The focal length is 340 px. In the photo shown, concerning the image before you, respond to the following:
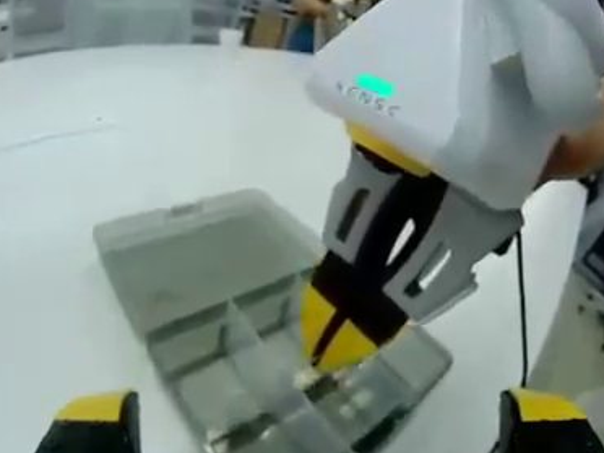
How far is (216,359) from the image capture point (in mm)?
217

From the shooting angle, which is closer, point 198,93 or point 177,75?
point 198,93

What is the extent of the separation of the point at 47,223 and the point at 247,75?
0.652 meters

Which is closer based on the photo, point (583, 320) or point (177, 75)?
point (177, 75)

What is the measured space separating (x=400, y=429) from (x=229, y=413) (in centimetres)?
12.0

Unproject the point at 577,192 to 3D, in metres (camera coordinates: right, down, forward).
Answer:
(1.106, -0.160, 1.067)

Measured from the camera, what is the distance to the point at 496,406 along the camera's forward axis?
0.236 m

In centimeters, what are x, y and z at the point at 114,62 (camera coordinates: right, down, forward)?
(-46.1, -40.8, 68.9)

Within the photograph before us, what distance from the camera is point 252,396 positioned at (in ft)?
0.666

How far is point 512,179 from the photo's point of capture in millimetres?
77

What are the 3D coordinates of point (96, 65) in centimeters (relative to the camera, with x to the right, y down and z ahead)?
(-48.8, -38.8, 65.0)

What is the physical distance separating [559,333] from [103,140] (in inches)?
87.82

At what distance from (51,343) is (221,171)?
277 millimetres

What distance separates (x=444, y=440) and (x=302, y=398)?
5.29 inches

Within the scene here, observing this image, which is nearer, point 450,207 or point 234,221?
point 450,207

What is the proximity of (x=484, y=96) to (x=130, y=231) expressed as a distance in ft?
0.867

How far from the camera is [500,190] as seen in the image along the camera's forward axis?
80 mm

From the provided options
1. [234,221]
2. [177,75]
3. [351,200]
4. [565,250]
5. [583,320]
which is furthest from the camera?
[583,320]

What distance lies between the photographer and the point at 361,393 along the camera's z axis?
0.734 ft

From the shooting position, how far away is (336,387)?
22.4 centimetres

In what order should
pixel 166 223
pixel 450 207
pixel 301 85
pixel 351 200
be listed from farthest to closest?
pixel 301 85, pixel 166 223, pixel 351 200, pixel 450 207

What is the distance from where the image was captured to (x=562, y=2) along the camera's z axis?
0.044 meters

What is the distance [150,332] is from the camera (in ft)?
0.580
